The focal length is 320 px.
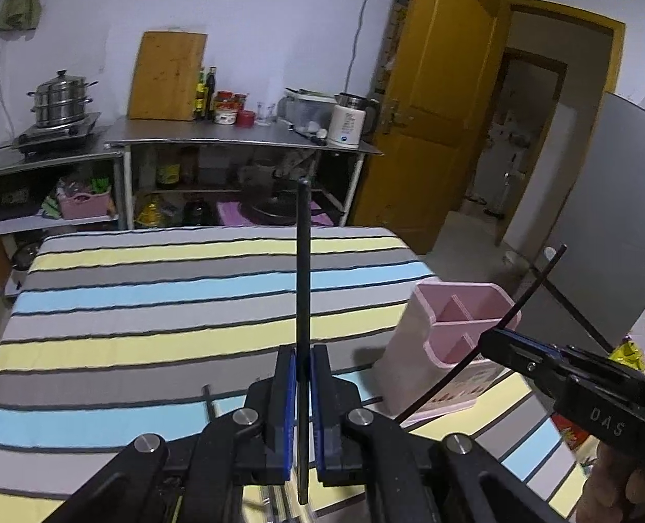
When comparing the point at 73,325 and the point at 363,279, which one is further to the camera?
the point at 363,279

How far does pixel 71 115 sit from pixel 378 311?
4.235ft

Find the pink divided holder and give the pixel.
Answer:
(443, 355)

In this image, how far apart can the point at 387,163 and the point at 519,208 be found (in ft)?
6.27

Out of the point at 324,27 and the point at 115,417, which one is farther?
the point at 324,27

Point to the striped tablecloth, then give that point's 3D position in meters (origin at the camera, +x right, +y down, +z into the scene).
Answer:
(154, 314), at (-0.227, 0.071, 0.382)

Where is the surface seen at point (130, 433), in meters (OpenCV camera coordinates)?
(-0.193, 0.175, 0.243)

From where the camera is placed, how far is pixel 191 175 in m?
1.42

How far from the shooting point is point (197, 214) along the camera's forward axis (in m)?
1.54

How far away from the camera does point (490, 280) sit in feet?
7.32

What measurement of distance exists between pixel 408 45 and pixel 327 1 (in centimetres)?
50.5

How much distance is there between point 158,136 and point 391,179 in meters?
1.21

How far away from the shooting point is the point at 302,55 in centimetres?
141.3

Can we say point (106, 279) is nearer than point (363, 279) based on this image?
Yes

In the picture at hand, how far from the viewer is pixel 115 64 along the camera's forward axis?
1022mm

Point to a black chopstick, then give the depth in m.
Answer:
[303,273], 0.104 m

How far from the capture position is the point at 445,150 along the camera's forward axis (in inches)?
69.16

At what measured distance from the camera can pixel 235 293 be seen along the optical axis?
0.46 m

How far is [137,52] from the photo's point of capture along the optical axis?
41.04 inches

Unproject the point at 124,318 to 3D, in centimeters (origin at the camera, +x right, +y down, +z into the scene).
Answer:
(-26.3, 7.5, 35.9)

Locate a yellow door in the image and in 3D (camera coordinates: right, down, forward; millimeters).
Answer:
(438, 92), at (640, -922, 1473)
